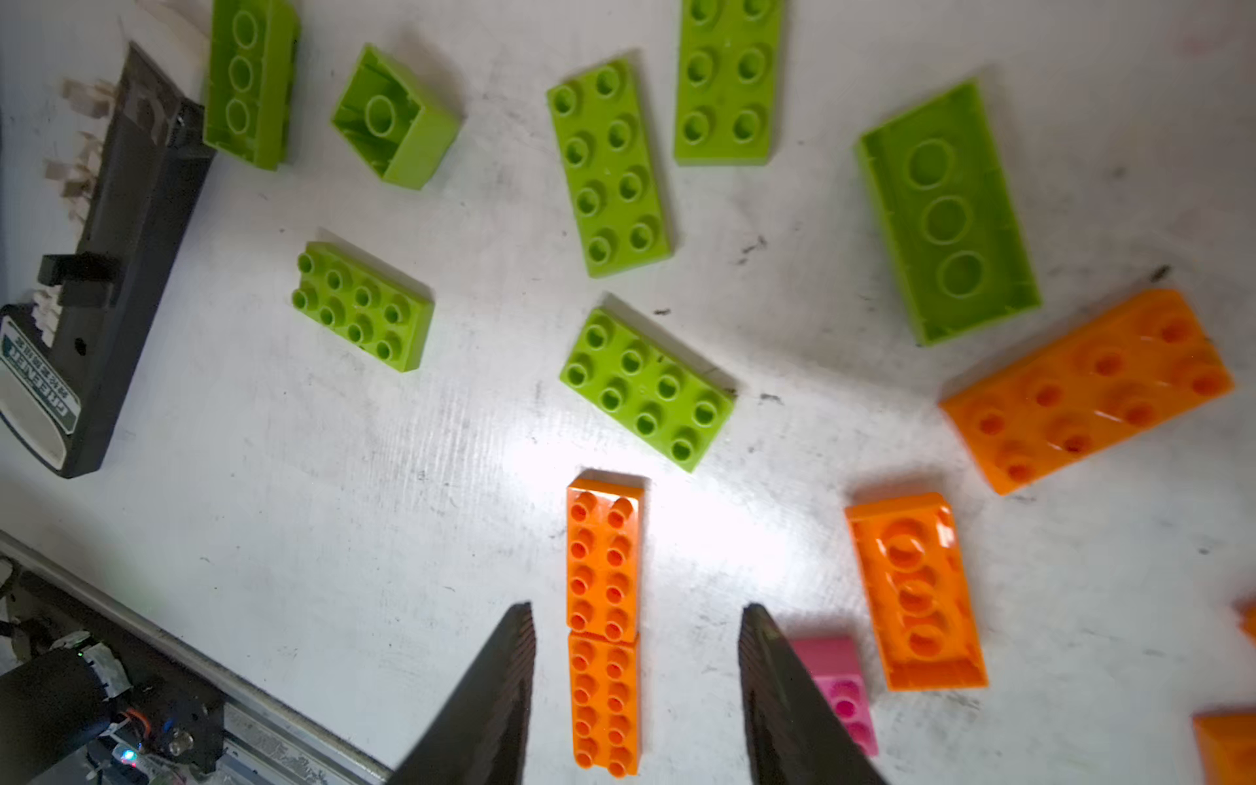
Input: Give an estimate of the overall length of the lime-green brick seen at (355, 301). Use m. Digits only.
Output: 0.06
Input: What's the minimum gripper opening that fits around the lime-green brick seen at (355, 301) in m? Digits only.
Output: 0.03
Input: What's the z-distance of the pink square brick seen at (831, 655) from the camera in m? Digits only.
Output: 0.17
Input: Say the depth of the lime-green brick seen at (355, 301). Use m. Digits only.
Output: 0.19
